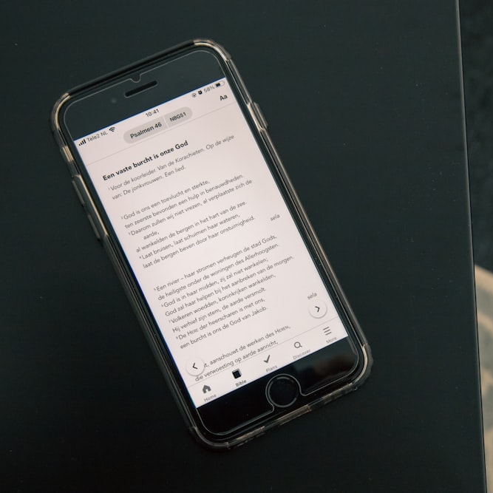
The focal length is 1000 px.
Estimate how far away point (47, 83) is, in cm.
37.1
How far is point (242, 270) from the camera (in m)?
0.355
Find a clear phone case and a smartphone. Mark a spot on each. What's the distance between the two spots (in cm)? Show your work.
Clear phone case: pixel (134, 287), depth ≈ 35.7 cm
Smartphone: pixel (211, 241), depth ≈ 35.6 cm
Difference across the image ≈ 3.2 cm
Depth difference = 35.7 - 35.6 = 0.1 cm
Straight-line distance = √(difference across the image² + depth difference²) = √(3.2² + 0.1²) = 3.2 cm
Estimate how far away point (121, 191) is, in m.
0.358
